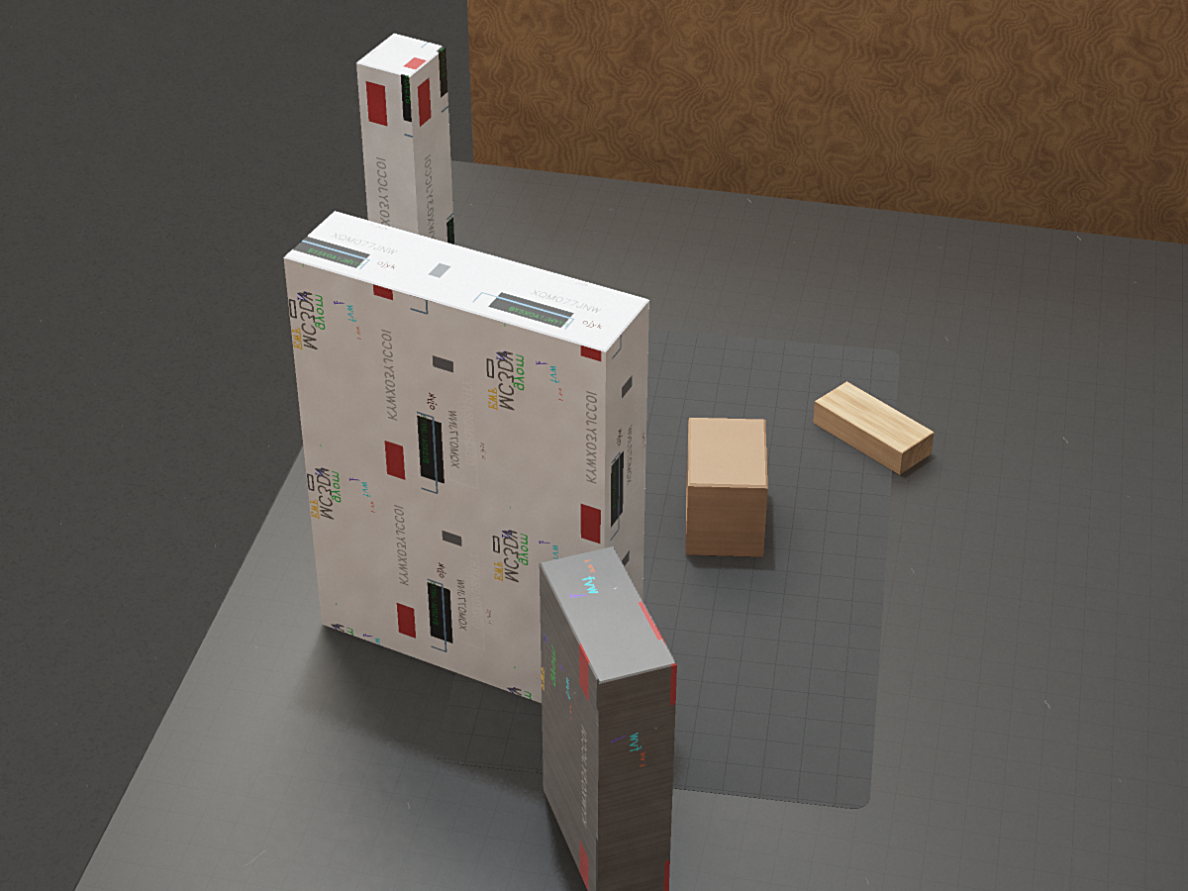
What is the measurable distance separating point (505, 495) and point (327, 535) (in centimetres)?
14.0

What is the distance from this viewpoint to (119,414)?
2.459 m

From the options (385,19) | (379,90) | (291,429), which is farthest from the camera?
(385,19)

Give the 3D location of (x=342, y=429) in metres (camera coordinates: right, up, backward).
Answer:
(-0.139, 0.009, -1.191)

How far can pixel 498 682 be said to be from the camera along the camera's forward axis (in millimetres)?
1255

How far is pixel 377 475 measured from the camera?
1.200 metres

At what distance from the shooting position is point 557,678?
1.104 metres

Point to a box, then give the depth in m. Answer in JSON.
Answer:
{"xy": [407, 137], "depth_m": 1.441}

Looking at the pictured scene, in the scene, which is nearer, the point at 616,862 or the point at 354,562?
the point at 616,862

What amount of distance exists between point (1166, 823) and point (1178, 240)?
0.708 metres

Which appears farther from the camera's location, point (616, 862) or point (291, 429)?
point (291, 429)

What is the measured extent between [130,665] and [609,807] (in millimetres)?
1159

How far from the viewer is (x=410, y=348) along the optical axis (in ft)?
3.712

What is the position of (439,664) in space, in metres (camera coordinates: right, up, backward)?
(-0.091, -0.129, -1.271)

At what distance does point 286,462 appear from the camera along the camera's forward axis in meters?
2.391

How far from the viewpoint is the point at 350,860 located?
3.794ft

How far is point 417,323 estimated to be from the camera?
1.118 m

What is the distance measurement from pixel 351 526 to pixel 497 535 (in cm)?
10.0
